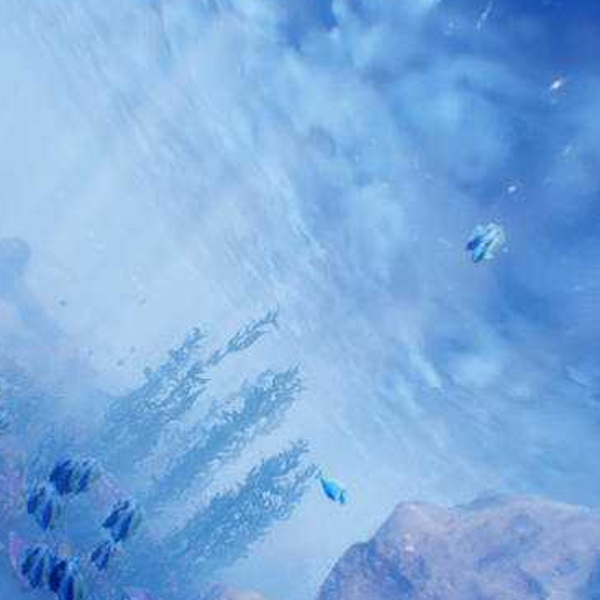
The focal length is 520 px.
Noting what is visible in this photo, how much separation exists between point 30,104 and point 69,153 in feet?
22.8

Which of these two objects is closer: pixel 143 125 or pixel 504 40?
pixel 504 40

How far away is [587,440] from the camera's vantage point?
1550cm

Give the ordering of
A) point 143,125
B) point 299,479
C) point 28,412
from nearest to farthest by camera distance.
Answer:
point 28,412 < point 299,479 < point 143,125

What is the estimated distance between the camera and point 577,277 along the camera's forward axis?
38.3 ft

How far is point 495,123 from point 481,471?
18.7m

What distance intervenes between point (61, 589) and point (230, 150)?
66.0ft

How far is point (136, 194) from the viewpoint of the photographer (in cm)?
4984

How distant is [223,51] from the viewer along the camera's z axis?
1765cm

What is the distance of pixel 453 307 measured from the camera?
16678 millimetres

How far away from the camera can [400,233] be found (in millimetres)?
16292

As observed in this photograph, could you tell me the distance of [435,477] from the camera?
3252cm

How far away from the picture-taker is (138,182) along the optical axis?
148 ft

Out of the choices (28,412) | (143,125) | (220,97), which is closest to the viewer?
(28,412)

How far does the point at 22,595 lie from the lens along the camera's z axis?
25.6ft

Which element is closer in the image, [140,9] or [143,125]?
[140,9]

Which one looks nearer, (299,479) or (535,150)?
(535,150)

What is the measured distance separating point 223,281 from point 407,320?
26.8 m

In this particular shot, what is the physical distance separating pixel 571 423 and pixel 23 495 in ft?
48.5

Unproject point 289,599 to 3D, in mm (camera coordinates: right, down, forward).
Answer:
(-564, 16196, 26387)

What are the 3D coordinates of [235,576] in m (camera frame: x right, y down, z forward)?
(-3.19, 13.68, 24.11)

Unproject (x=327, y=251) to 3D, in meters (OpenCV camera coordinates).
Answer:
(1.03, -1.81, 21.85)

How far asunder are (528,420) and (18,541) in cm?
1547
